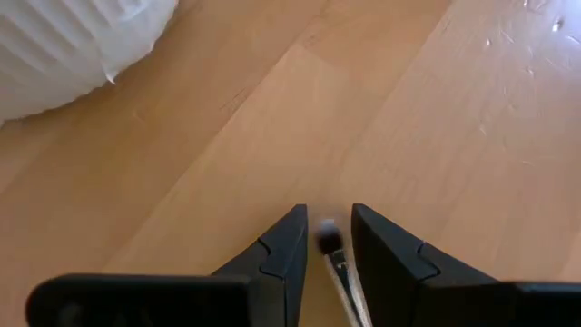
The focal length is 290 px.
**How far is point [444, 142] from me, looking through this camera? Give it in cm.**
Its depth is about 12.4 cm.

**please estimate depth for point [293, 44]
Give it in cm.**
Maybe 12.9 cm.

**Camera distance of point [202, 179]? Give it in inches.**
It's roughly 4.3 in from the lens.

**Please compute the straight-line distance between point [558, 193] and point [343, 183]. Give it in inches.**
That's roughly 3.7 in.

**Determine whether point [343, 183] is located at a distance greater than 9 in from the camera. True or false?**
False.

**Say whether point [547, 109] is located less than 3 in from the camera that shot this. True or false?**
False.

